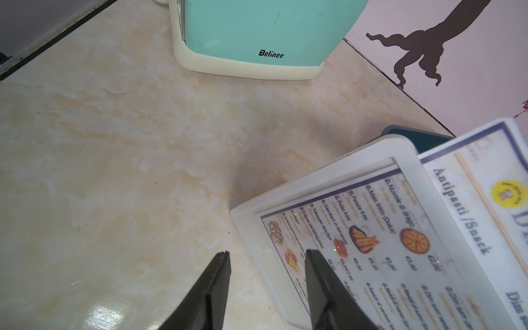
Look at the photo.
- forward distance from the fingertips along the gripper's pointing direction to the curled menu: 4 centimeters
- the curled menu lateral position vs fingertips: Right by 7 centimeters
